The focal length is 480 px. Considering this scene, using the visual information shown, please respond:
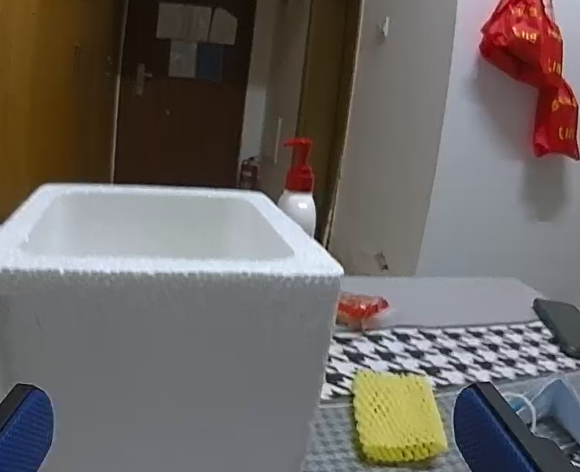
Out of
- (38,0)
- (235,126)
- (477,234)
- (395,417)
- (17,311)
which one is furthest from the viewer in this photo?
(235,126)

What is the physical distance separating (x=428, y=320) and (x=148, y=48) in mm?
3620

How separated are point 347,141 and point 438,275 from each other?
0.873m

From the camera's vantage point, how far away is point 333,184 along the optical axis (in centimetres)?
236.0

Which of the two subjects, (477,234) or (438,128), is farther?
(477,234)

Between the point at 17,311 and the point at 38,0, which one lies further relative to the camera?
the point at 38,0

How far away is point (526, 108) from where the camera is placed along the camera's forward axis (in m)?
1.524

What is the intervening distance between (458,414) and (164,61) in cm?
393.4

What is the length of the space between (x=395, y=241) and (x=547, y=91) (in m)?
0.792

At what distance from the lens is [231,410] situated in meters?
0.231

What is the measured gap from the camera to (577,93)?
156.6cm

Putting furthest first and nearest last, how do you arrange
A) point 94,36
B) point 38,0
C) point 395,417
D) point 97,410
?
point 94,36 → point 38,0 → point 395,417 → point 97,410

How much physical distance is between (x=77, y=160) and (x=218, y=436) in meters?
2.230

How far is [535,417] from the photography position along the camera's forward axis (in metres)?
0.344

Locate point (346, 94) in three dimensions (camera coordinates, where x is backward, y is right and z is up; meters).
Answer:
(-2.287, 0.284, 0.691)

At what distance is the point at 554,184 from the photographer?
1651 mm

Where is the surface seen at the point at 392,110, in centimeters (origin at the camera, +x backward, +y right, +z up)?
(-180.4, 40.1, 48.3)

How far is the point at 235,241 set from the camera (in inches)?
13.96

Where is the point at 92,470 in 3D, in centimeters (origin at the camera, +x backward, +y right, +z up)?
(-22.1, -10.3, -12.5)

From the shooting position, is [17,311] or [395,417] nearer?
[17,311]

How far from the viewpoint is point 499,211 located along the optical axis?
1.618 m

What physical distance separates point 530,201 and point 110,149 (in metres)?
3.071

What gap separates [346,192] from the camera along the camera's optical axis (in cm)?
223.1
